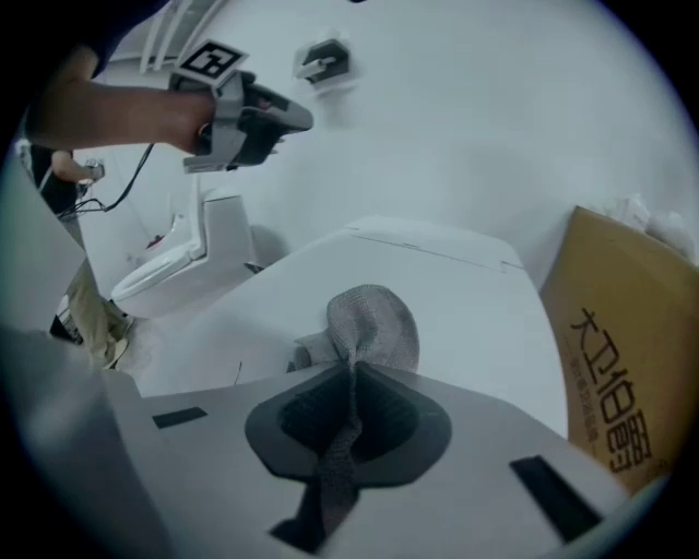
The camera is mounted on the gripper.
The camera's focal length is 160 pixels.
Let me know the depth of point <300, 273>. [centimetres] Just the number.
23.8

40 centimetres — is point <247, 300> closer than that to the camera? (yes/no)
Yes

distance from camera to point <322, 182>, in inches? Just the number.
23.8

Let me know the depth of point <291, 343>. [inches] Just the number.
5.5

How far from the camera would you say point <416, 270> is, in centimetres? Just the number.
23.3

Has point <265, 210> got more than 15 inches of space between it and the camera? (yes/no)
Yes

